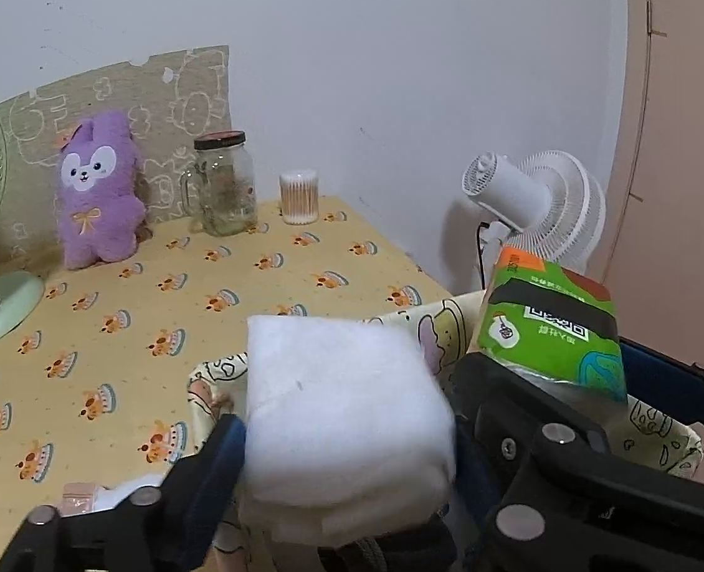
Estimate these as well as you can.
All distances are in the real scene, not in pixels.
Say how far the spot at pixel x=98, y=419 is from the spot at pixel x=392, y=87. 26.4 inches.
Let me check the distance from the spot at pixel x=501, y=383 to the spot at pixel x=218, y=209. 19.3 inches.
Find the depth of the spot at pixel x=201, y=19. 17.9 inches.
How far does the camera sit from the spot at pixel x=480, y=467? 3.2 inches.
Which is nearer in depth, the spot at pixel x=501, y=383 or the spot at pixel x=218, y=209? The spot at pixel x=501, y=383.
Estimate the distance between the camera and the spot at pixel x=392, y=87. 25.1 inches.
